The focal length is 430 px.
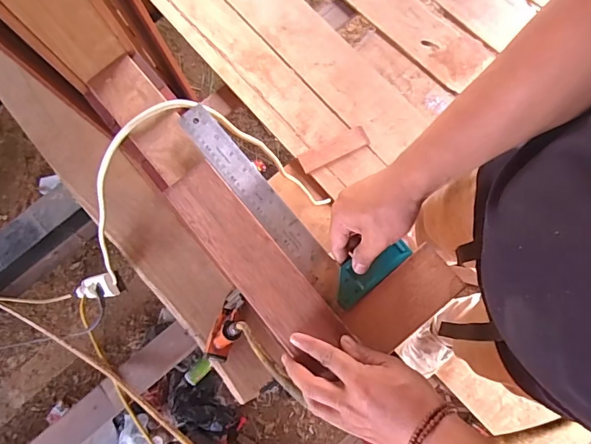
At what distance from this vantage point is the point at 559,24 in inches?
12.51

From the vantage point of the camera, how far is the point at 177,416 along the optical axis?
5.761 feet

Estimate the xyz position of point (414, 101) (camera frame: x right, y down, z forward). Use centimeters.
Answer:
(36.6, -37.0, 131.7)

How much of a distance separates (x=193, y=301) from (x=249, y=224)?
27.34 inches

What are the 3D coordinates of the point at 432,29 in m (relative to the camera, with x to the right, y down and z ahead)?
(0.432, -0.608, 1.350)

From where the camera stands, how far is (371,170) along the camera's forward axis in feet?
4.139

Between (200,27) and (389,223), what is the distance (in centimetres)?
124.0

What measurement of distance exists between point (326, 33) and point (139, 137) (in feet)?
3.403

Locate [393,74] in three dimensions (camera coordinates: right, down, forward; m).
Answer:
(0.308, -0.465, 1.345)

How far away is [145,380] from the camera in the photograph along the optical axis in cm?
107.6

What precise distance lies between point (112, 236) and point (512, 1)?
1.417 m

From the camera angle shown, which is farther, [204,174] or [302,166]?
[302,166]

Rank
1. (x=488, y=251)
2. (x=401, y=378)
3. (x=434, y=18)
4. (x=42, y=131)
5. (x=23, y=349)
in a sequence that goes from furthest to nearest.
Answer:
1. (x=23, y=349)
2. (x=434, y=18)
3. (x=42, y=131)
4. (x=401, y=378)
5. (x=488, y=251)

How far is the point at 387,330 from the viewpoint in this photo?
46.6 cm

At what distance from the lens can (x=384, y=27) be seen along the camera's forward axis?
4.484 feet

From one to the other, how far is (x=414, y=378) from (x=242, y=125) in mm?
1088

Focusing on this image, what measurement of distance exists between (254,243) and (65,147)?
0.985 metres

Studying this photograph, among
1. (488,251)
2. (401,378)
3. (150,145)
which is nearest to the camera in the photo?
(488,251)

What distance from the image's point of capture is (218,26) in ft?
4.579

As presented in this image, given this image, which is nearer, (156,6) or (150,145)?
(150,145)

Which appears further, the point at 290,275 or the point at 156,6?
the point at 156,6

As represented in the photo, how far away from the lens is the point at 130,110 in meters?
0.545

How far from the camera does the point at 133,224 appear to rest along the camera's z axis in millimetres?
1168
